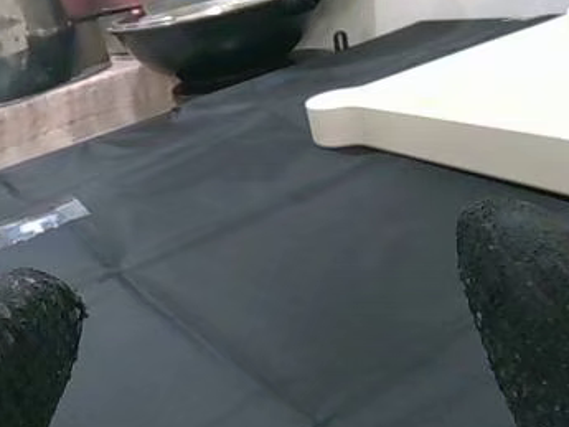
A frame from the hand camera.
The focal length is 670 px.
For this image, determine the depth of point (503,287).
Approx. 0.091 meters.
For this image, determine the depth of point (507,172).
Approx. 0.422 meters.
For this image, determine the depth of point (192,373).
Approx. 0.293 meters.
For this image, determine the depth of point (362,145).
Approx. 0.540 meters.
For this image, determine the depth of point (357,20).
Approx. 1.116 meters.
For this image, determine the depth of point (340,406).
Approx. 0.259 meters.
